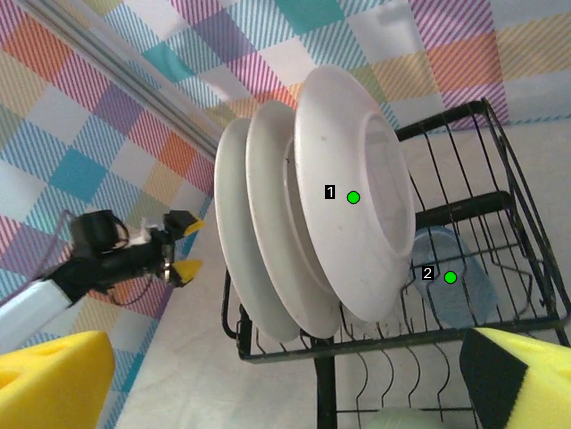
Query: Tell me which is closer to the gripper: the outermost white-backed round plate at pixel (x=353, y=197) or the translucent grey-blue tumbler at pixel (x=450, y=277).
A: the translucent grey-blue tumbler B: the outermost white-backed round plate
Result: B
